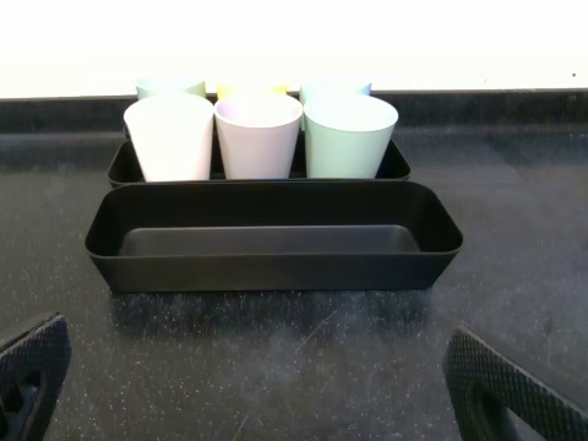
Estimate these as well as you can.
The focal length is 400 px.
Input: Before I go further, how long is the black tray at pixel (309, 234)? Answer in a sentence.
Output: I'd put the black tray at pixel (309, 234) at 26.4 cm.
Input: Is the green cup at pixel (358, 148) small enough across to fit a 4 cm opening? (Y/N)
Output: N
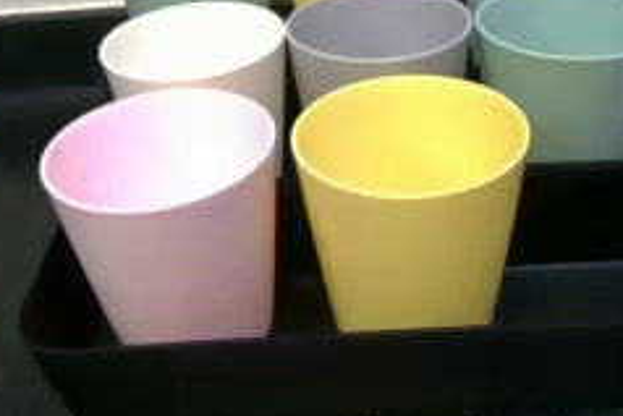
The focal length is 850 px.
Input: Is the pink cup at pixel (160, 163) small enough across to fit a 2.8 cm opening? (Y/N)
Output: N
